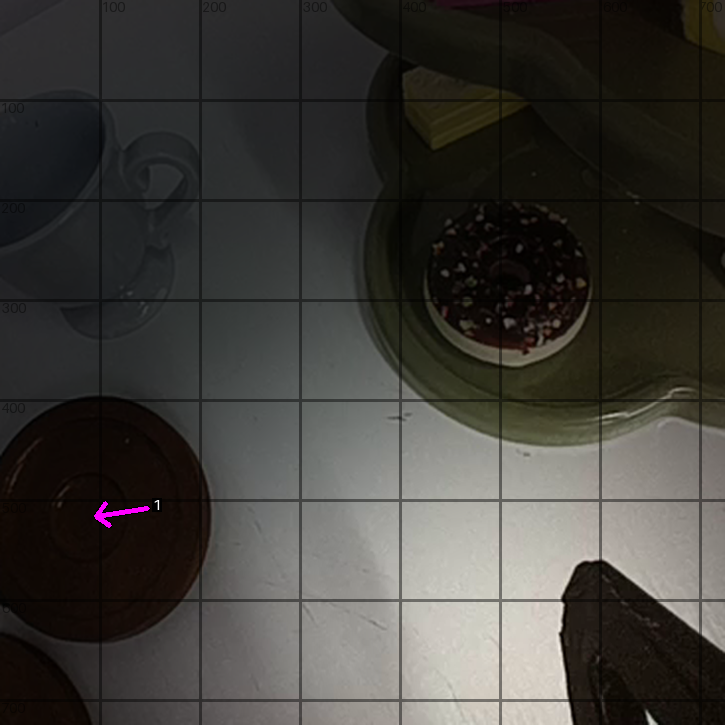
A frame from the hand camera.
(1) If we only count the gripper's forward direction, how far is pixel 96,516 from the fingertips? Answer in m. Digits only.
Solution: 0.134
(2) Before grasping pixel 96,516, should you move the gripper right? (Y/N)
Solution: N
